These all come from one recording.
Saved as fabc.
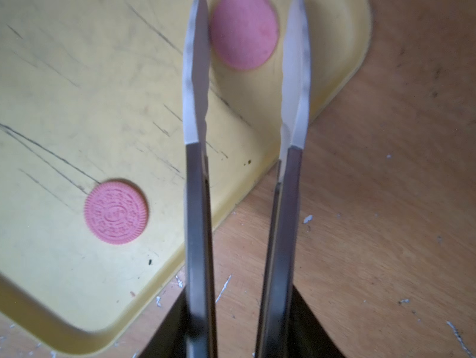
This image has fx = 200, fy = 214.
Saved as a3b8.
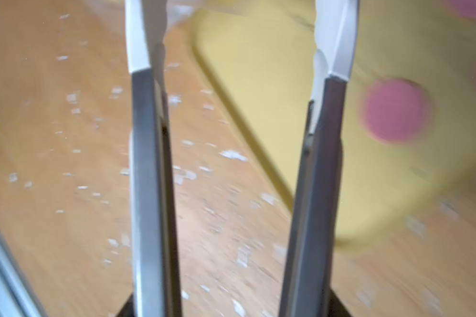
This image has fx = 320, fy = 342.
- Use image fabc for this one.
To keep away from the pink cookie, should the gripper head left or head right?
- Right
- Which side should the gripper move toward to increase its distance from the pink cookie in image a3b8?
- Left
